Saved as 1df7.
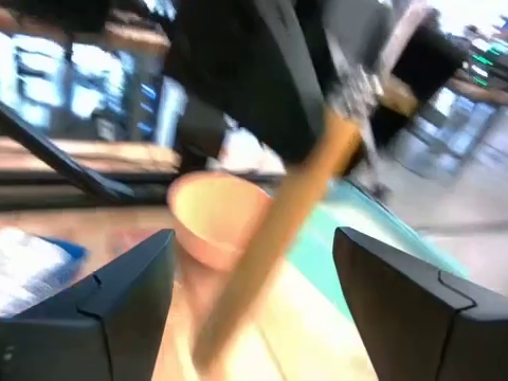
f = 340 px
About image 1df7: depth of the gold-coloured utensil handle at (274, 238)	4 inches
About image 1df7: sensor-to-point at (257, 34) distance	4 inches
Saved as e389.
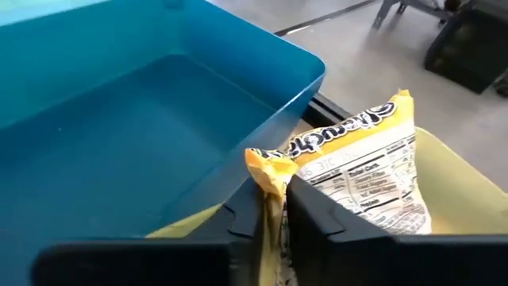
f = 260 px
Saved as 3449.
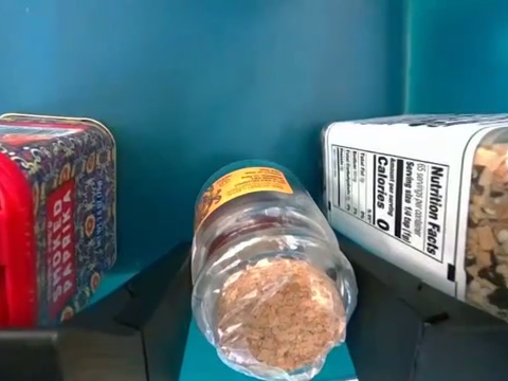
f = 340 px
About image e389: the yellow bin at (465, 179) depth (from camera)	6 inches
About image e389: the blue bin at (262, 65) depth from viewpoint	9 inches
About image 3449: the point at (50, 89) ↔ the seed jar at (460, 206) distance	5 inches
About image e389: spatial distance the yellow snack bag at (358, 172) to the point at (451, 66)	96 inches
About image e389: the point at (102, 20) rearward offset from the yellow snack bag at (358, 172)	4 inches
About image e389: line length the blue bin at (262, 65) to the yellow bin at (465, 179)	7 inches
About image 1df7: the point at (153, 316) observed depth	3 inches
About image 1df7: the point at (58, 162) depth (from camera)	16 inches
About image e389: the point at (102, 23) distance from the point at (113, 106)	3 inches
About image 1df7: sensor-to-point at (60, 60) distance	100 inches
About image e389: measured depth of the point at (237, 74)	10 inches
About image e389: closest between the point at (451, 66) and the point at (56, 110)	The point at (56, 110)
